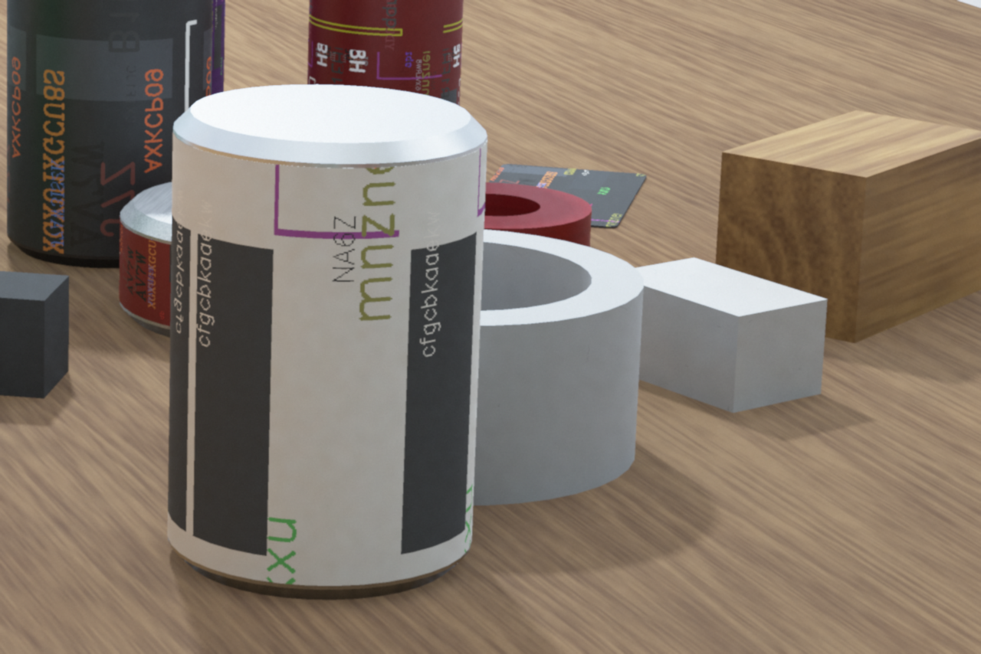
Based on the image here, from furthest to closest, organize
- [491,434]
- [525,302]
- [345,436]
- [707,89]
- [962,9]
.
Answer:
[962,9] > [707,89] > [525,302] > [491,434] > [345,436]

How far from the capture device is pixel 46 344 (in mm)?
933

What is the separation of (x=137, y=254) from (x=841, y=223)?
213mm

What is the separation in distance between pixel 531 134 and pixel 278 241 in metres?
0.55

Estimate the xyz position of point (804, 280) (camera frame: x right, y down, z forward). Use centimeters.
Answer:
(9.7, -1.4, 102.9)

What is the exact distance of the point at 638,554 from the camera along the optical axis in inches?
32.54

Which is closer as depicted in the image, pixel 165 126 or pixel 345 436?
pixel 345 436

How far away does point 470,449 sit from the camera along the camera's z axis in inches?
31.56

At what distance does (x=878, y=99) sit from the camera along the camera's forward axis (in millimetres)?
1392

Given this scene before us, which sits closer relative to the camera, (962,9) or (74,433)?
(74,433)

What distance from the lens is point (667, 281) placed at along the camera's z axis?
97.4 cm

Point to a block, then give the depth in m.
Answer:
[729,336], 0.944 m

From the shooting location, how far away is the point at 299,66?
1.41 meters

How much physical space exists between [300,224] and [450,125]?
0.154 feet

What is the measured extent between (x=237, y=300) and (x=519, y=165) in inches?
18.92

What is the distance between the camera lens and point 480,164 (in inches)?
30.79

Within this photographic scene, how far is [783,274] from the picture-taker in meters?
1.03

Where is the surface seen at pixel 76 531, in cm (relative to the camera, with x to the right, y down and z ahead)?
(-10.2, 5.1, 82.7)
